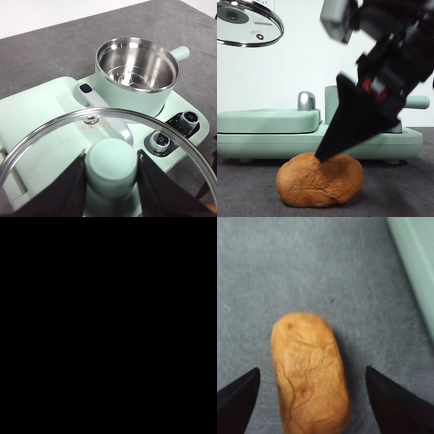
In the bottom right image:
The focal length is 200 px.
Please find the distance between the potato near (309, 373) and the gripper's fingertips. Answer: 0.6 cm.
